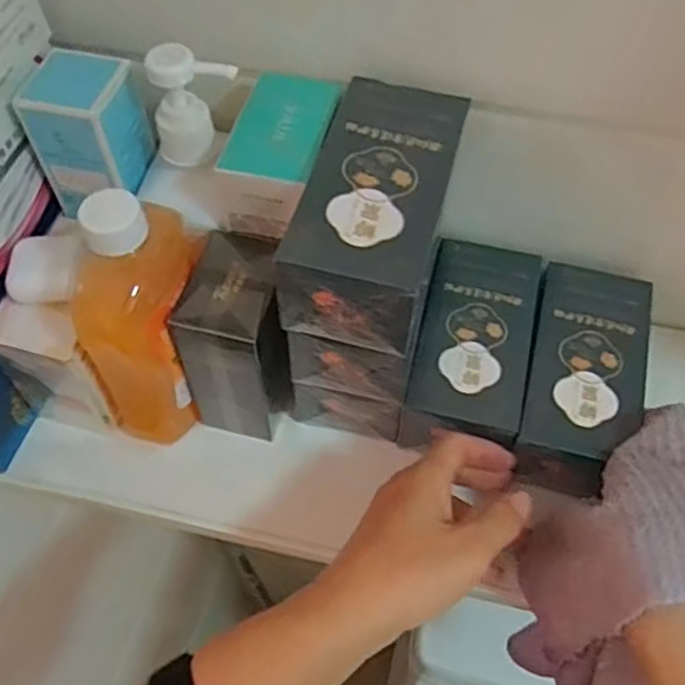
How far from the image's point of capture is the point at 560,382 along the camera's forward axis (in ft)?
1.372

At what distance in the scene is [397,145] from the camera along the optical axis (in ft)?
1.179

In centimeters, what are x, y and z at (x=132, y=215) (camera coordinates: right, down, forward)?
(-10.0, -6.1, 34.0)

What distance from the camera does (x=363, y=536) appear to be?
343mm

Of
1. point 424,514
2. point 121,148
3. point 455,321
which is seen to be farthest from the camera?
point 455,321

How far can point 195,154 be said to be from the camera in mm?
398

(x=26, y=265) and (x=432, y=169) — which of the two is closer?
(x=432, y=169)

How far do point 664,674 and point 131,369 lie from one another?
0.297m

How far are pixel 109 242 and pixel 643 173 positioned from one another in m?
0.347

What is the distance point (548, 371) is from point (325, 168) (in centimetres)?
18.2

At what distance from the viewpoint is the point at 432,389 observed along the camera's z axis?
1.378 ft

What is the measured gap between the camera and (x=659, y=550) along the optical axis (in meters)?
0.328

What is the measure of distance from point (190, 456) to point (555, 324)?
0.805ft

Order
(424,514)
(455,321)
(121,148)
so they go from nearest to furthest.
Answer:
(424,514), (121,148), (455,321)

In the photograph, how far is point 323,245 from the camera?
12.80 inches

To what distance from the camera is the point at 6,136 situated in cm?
38.7

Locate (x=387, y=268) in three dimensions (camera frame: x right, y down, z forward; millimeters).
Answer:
(20, -33, 318)

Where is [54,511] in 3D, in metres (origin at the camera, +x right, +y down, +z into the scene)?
(-0.229, 0.135, 0.566)

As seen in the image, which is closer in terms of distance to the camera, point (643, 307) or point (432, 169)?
point (432, 169)

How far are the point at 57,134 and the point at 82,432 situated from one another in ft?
0.590

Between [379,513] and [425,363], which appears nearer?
[379,513]

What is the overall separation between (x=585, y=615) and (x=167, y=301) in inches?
10.59

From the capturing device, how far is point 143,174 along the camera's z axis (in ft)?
1.392
